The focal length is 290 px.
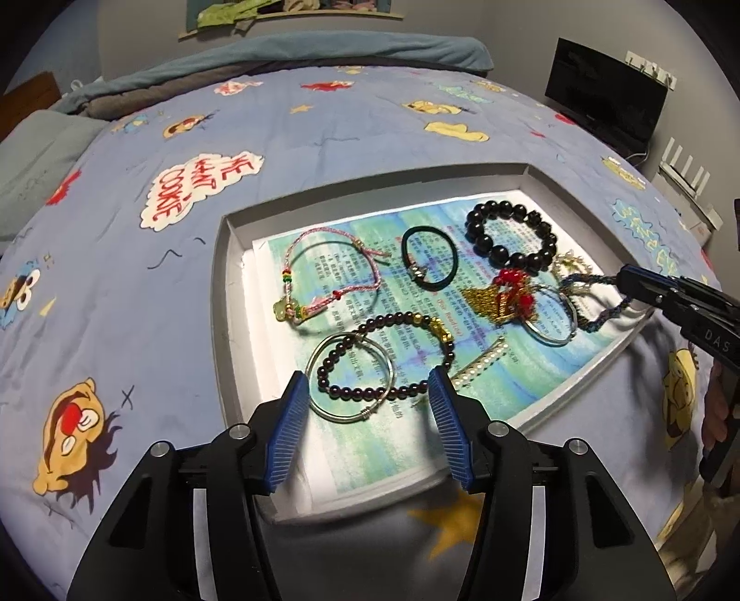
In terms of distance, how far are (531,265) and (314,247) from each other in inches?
6.33

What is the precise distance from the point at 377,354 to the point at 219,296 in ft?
0.304

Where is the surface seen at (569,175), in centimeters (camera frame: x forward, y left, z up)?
(31.8, -29.9, 19.6)

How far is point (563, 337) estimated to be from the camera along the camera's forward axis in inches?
6.19

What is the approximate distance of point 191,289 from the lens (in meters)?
0.174

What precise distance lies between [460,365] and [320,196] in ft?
0.493

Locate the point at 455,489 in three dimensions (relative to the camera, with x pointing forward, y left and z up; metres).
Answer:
(0.111, -0.041, -0.088)

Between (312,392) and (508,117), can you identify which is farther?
(508,117)

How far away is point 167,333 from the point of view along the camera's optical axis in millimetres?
153

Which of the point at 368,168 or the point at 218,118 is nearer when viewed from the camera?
the point at 368,168

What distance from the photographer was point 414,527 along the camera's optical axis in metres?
0.102

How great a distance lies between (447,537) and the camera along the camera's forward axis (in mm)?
99

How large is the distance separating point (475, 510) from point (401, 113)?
51.7 cm

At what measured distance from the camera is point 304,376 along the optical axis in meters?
0.118

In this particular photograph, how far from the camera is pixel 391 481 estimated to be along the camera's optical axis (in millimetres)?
109

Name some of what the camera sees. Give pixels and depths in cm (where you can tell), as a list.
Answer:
- grey tray (222, 301): 14.3 cm
- black hair tie (451, 268)
- large black bead bracelet (502, 252)
- silver bangle (366, 413)
- pink cord bracelet (324, 236)
- dark bead bracelet (414, 390)

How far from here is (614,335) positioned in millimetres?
155

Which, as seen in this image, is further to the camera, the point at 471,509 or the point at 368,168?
the point at 368,168
